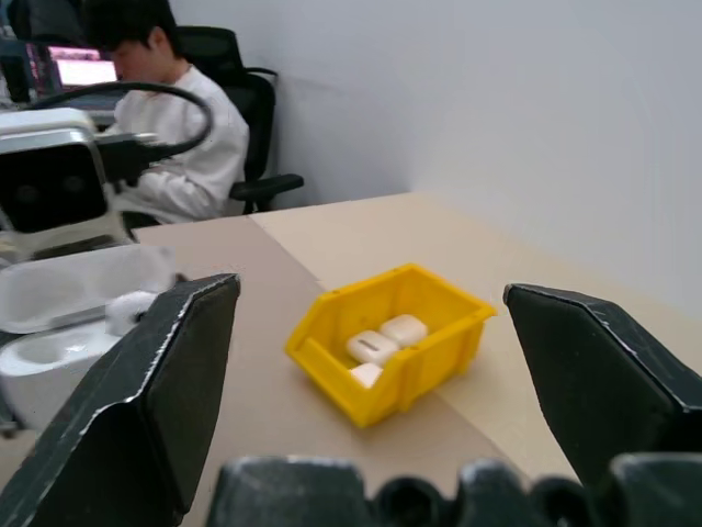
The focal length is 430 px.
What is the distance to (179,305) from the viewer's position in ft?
0.242

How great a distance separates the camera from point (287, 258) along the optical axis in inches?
25.95

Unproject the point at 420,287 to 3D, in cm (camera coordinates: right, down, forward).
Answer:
(8.7, 2.7, 50.9)

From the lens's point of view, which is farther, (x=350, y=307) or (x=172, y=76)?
(x=172, y=76)

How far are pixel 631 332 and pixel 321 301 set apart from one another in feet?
1.160

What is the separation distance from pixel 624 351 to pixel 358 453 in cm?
32.4

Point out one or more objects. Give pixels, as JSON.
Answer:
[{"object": "black chair", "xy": [246, 104]}, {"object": "person", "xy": [166, 136]}]

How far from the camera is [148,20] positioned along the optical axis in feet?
3.305

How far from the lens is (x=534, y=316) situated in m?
0.090

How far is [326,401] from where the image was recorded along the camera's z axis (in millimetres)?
403

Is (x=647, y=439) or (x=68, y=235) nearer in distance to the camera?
(x=647, y=439)

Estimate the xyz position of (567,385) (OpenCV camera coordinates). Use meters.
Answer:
(0.040, 0.022, 0.078)

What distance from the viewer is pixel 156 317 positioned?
2.81 inches

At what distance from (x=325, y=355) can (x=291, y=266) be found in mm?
258

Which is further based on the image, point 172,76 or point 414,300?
point 172,76

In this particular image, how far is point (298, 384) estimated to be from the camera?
1.374 feet

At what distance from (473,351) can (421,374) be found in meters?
0.087

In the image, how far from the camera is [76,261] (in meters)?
0.180
